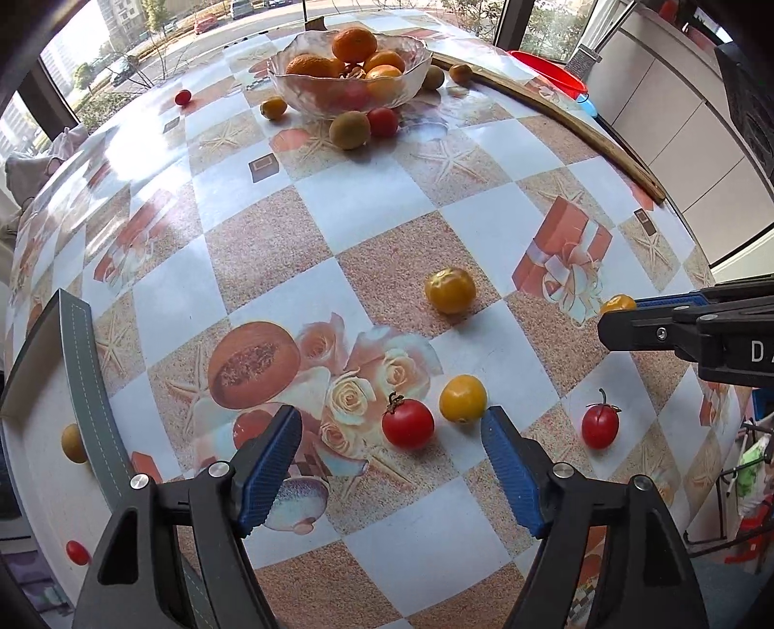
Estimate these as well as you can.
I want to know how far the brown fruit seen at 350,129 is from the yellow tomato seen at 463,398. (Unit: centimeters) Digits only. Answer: 17.1
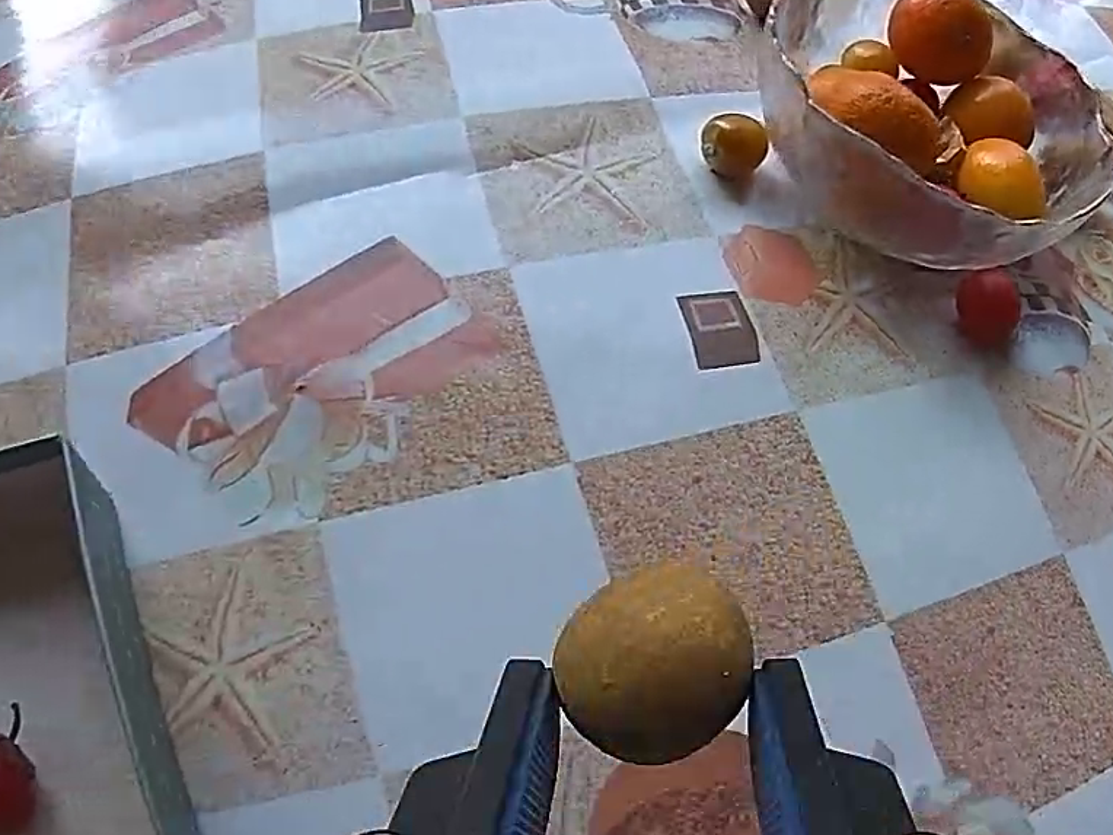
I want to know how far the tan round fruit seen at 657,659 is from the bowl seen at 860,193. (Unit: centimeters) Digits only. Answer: 18.2
